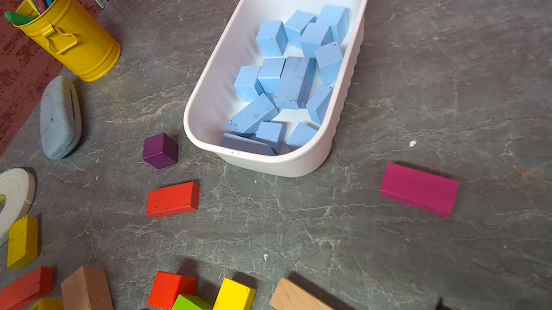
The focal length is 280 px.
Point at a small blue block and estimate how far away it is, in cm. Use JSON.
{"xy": [272, 39], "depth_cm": 37.1}
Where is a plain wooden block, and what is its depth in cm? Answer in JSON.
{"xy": [295, 303], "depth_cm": 24.4}
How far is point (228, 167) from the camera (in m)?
0.345
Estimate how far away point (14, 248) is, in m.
0.371
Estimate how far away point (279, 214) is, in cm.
29.9
